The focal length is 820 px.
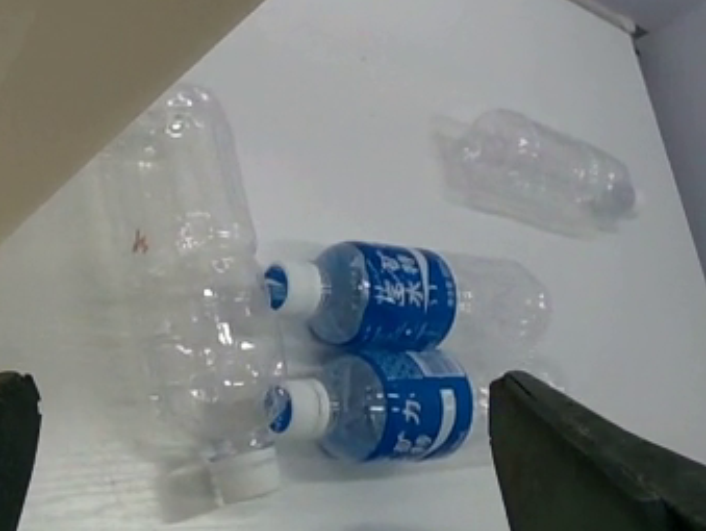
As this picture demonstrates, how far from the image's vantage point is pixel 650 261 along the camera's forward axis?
804mm

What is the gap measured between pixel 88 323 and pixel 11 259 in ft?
0.156

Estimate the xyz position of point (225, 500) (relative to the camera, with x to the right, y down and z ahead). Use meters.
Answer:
(-0.059, 0.110, 0.373)

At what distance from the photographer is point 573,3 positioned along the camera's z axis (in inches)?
37.50

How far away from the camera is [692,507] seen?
84 millimetres

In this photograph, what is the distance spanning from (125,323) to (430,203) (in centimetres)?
27.5

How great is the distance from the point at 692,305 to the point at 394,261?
18.78 inches

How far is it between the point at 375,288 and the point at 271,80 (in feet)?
0.586

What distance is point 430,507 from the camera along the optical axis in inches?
19.44

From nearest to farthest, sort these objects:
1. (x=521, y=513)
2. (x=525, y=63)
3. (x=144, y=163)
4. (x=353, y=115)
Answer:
(x=521, y=513)
(x=144, y=163)
(x=353, y=115)
(x=525, y=63)

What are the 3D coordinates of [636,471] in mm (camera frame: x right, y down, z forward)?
(32, 24, 94)

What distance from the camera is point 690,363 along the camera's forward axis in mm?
776

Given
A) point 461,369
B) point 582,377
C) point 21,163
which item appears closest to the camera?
point 21,163

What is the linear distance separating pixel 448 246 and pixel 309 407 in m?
0.235

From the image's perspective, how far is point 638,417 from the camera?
68.5 centimetres

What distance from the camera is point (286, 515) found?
0.425 meters

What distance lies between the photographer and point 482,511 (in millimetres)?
522

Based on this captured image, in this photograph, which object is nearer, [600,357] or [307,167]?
[307,167]

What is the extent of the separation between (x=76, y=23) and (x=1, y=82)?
0.028 metres

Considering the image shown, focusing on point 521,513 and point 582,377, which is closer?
point 521,513

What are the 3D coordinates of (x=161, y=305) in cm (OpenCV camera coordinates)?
(-9.4, 2.0, 39.2)

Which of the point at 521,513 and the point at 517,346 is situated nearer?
the point at 521,513

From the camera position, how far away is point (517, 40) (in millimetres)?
793
